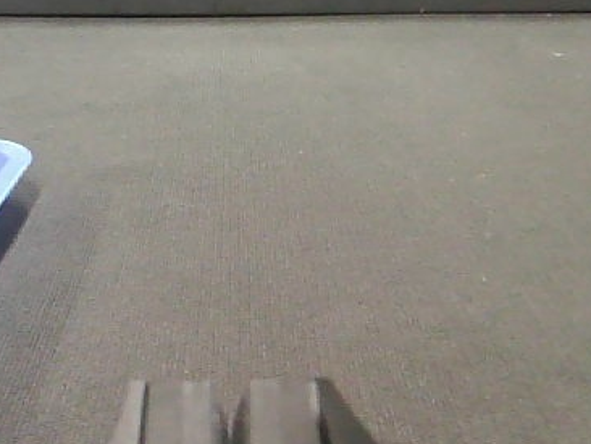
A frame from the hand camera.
Relative to the camera, point [49, 423] sits at a depth of 0.307 m.
Depth comparison of point [569, 128] and point [107, 317]: the farther is point [569, 128].
Between point [255, 222] and point [44, 346], the one lying at greater depth is point [255, 222].
